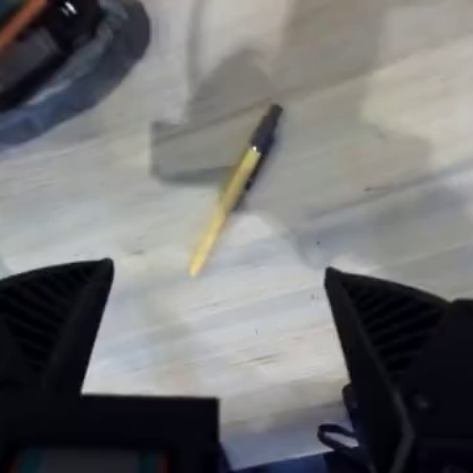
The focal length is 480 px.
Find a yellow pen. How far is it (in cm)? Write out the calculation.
Location: (241, 179)
Opposite edges: (191, 275), (279, 106)
Size in pixels = √((279 - 191)² + (275 - 106)²) = 191 px
Real size ≈ 14.7 cm
Distance = focal length · real size / size in pixels = 480 · 14.7 / 191 = 36.9 cm
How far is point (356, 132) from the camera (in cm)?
33.5
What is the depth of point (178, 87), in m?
0.33
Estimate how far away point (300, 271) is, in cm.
38.0
